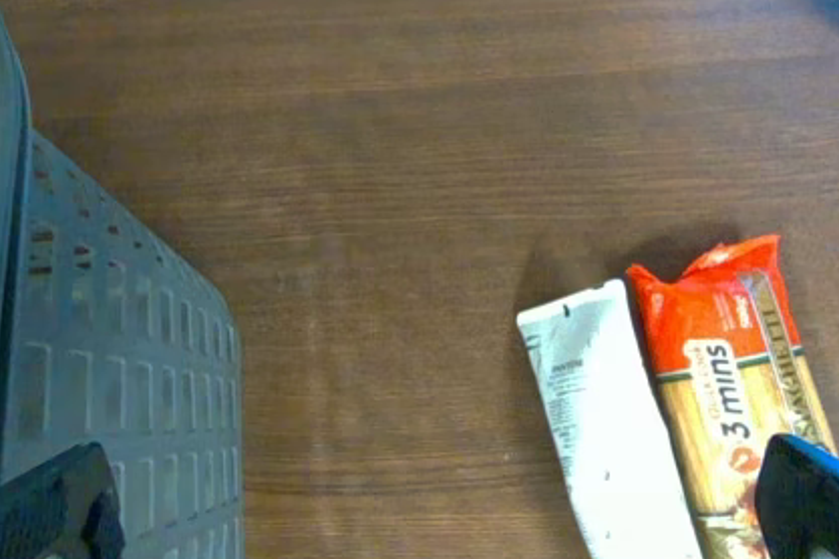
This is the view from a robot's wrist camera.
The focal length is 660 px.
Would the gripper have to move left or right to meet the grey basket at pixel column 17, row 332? left
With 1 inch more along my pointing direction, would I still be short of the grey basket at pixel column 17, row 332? Yes.
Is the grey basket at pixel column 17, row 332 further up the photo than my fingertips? Yes.
